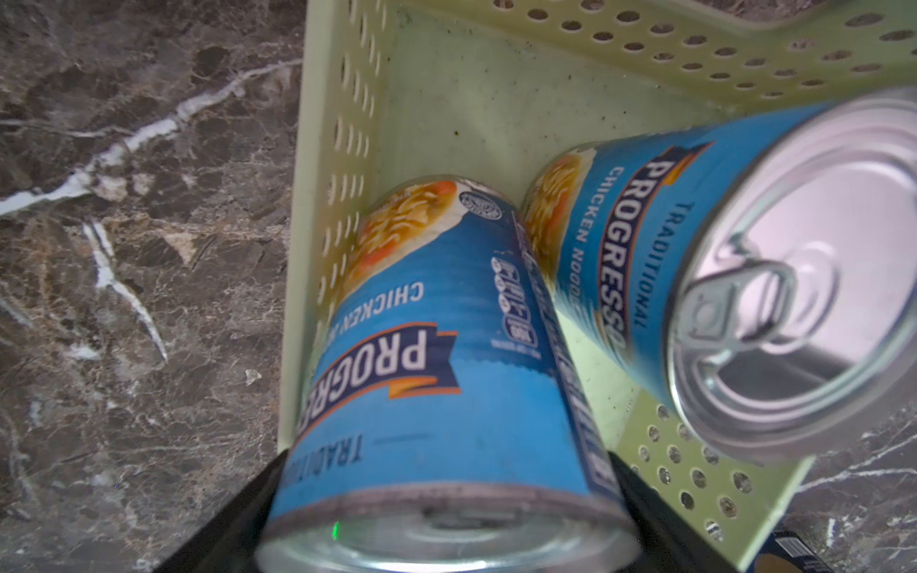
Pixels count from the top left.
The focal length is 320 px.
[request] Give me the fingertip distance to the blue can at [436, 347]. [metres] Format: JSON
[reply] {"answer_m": 0.044}
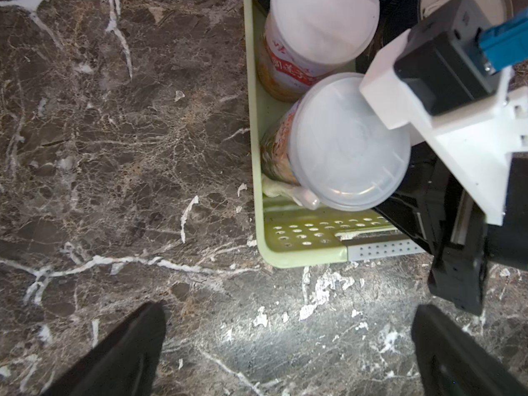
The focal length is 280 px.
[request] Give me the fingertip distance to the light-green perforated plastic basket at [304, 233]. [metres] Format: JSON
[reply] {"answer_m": 0.142}
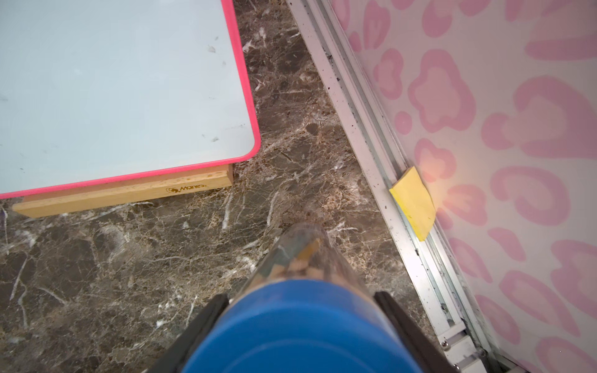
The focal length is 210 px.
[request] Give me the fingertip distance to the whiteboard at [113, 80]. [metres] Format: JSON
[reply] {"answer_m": 0.166}
